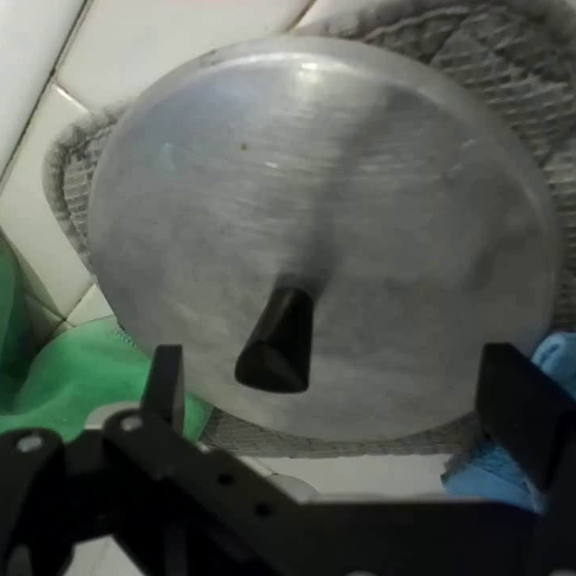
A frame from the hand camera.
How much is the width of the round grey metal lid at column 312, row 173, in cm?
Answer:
14.3cm
